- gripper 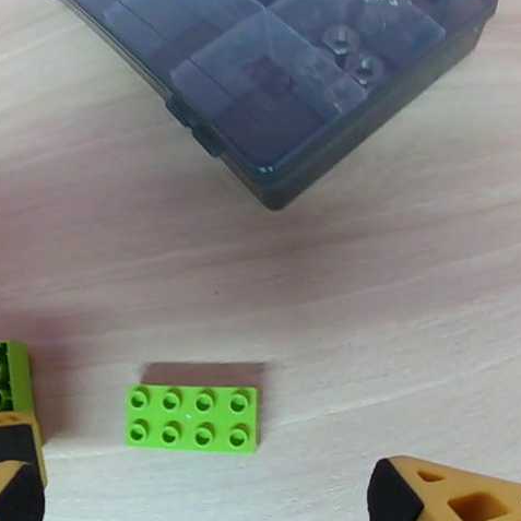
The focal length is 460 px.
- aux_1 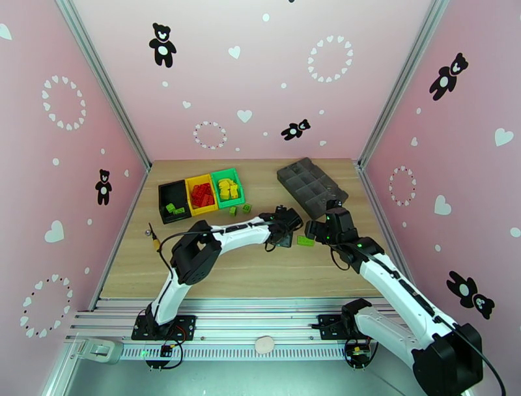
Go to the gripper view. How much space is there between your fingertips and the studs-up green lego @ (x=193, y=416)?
Around 117 mm
